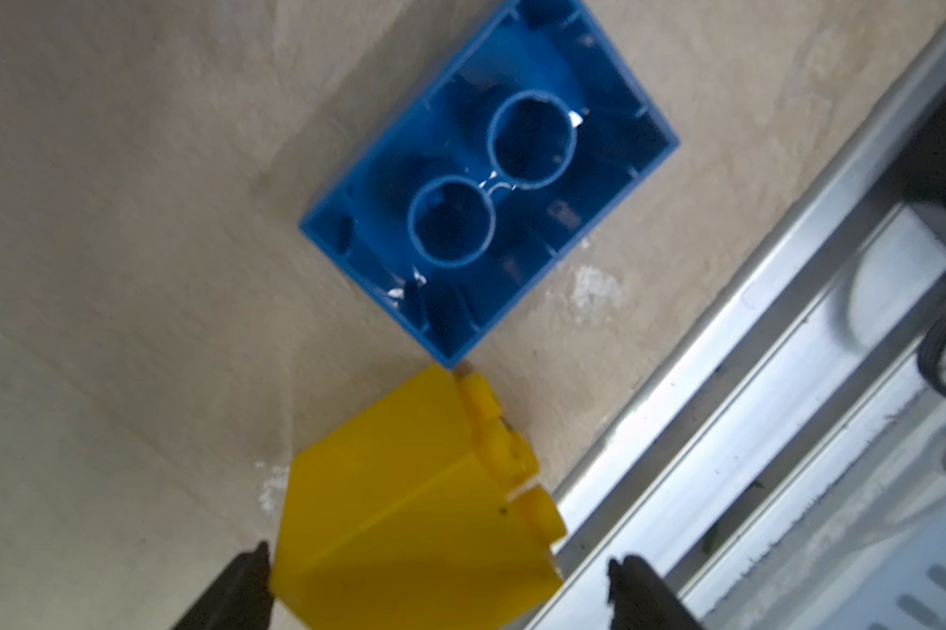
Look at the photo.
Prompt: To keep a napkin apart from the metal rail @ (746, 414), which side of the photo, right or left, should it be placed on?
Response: left

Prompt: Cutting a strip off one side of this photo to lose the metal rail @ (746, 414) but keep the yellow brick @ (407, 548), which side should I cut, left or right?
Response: right

